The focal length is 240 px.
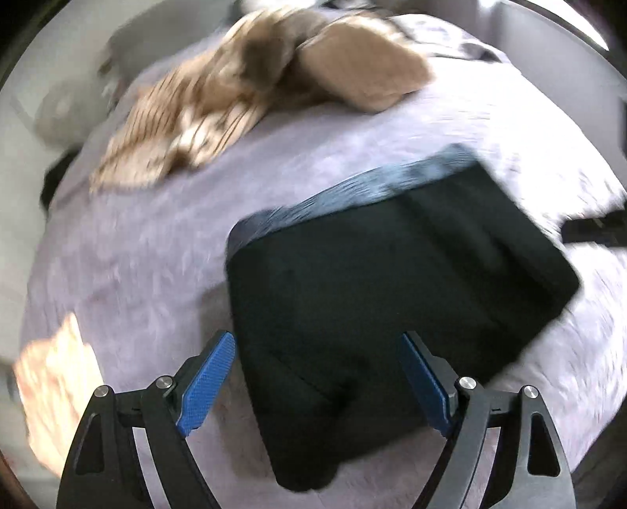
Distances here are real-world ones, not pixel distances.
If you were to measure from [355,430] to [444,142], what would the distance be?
320 millimetres

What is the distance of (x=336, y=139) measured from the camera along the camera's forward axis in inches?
11.36

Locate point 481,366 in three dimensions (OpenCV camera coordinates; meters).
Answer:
(0.127, 0.083, 0.137)

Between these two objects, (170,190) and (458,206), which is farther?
(170,190)

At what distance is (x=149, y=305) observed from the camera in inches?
9.22

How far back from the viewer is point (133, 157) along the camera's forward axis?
0.402 metres

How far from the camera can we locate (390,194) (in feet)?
0.756

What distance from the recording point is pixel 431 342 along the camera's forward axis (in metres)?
0.156

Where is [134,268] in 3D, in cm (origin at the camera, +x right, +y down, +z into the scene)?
(-23.6, 1.6, 25.6)

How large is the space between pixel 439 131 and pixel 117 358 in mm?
511

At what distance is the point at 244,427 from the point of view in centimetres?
16.4

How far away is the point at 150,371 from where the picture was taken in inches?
7.73

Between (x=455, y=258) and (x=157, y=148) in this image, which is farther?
(x=157, y=148)

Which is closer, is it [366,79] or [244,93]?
[366,79]

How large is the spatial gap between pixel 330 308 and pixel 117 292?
11.36 inches

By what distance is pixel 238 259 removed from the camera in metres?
0.219

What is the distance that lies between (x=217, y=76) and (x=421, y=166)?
33.3cm

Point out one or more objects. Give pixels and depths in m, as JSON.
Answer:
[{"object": "blue-grey waistband", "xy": [353, 187], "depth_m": 0.244}, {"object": "lilac blanket", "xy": [136, 254], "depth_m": 0.264}]
